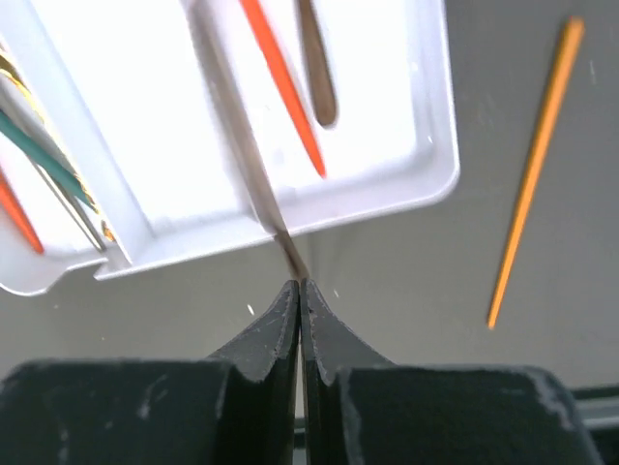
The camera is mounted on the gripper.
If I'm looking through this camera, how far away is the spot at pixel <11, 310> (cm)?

About 27.5 cm.

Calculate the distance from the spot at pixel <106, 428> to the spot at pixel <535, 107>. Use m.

About 0.235 m.

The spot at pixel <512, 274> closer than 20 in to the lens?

Yep.

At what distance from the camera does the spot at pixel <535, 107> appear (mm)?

About 201 mm.

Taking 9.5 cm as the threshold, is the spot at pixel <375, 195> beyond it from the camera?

Yep.

